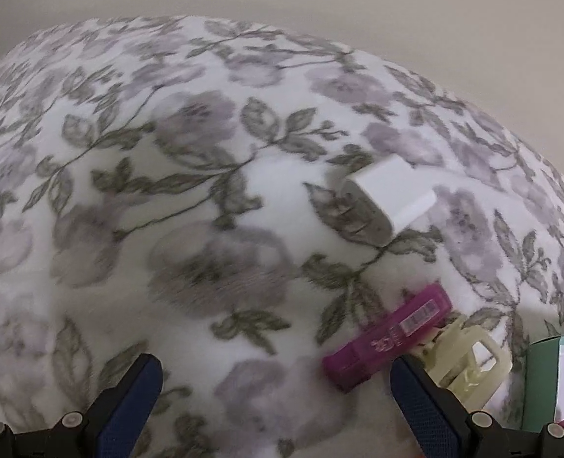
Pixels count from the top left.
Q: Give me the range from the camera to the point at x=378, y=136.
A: 21.4 cm.
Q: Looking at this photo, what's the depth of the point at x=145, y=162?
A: 17.9 cm.
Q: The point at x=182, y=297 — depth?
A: 13.9 cm.
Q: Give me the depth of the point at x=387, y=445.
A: 11.3 cm.
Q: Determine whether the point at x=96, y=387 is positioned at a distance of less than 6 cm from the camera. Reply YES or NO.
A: NO.
